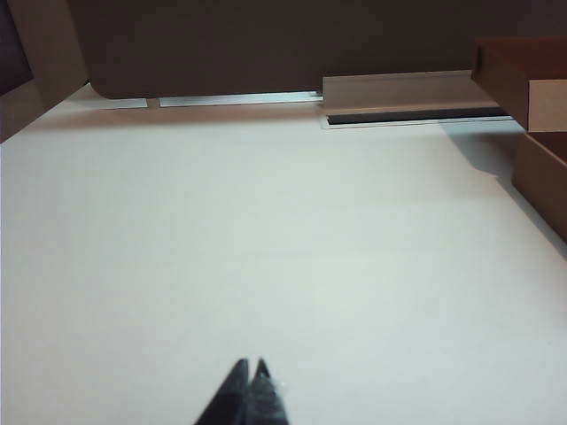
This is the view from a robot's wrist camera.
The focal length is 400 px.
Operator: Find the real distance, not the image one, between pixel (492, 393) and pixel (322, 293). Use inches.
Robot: 5.3 in
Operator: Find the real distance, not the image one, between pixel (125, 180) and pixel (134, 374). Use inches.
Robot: 12.3 in
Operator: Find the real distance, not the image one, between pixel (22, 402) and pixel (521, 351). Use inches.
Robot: 13.0 in
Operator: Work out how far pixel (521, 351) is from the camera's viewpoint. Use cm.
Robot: 27.6 cm
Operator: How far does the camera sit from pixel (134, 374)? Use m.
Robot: 0.272 m
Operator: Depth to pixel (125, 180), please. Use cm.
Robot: 52.2 cm
